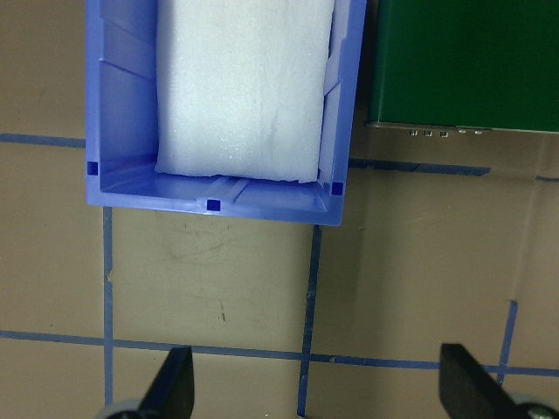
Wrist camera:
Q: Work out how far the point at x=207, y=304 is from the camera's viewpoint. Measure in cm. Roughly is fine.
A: The point at x=207, y=304 sits about 48 centimeters away.
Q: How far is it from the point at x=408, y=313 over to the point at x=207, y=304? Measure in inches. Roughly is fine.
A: Roughly 9 inches.
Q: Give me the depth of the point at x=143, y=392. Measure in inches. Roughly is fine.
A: It's 20 inches away.
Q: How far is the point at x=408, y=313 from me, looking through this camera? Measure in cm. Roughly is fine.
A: Around 48 centimeters.
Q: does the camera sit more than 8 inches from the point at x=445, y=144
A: Yep
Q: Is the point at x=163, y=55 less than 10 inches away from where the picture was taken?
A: Nope
